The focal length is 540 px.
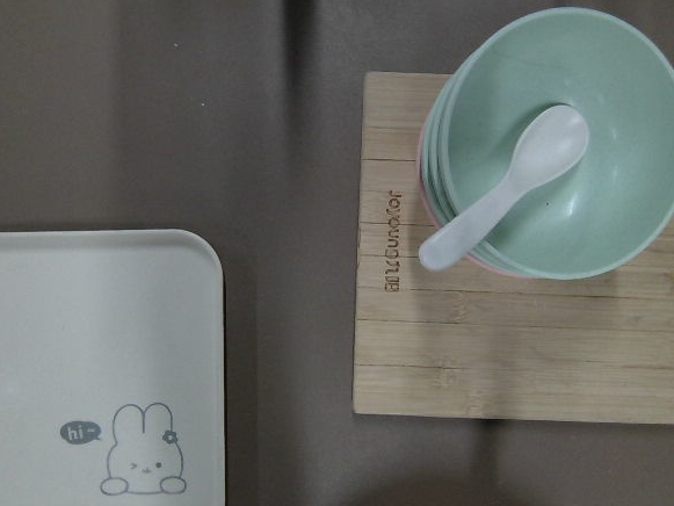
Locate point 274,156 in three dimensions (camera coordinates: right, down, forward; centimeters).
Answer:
(-4.6, -7.1, 39.3)

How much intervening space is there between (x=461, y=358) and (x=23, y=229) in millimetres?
327

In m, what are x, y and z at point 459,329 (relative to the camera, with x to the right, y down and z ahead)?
(0.085, 0.052, 0.368)

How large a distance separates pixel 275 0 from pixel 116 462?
35.4 centimetres

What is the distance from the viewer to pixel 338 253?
388mm

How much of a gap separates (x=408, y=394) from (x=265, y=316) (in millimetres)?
115

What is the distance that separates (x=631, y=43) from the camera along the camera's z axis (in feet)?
0.892

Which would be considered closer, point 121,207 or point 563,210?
point 563,210

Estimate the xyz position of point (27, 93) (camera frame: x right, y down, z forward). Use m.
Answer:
(-0.229, -0.118, 0.398)

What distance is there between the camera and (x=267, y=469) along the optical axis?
378 millimetres

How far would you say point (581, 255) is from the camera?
0.293 metres

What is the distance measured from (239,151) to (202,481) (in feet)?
0.774

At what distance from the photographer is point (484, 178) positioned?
0.314 m

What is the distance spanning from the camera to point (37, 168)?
394 millimetres

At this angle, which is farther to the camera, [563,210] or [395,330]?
[395,330]

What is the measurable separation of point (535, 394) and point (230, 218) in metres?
0.247

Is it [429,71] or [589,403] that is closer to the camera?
[589,403]

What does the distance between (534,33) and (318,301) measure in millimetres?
218

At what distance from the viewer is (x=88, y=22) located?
40.1 cm

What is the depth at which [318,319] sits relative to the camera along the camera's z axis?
0.385m

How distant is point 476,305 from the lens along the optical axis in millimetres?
369
